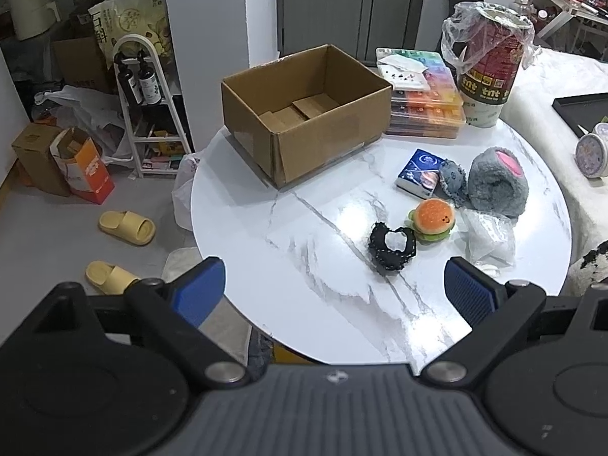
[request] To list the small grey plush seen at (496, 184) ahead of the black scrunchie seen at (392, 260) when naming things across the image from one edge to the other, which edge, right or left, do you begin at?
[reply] right
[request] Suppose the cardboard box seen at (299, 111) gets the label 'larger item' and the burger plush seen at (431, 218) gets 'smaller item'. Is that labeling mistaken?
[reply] no
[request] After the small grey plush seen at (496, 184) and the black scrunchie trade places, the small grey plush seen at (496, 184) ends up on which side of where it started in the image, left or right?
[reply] left
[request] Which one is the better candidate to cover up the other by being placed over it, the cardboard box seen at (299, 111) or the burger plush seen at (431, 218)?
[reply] the cardboard box
